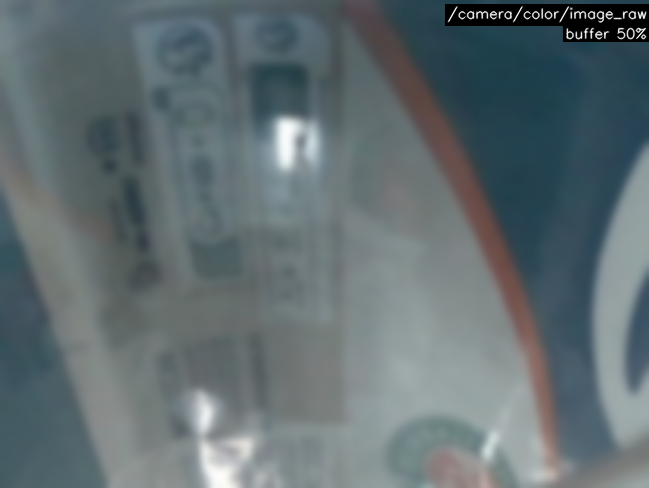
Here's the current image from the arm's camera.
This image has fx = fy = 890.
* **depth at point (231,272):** 143 mm
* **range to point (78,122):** 125 mm
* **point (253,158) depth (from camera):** 134 mm
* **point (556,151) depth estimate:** 127 mm
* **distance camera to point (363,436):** 154 mm
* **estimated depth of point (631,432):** 132 mm
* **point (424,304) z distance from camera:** 145 mm
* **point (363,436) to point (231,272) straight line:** 38 mm
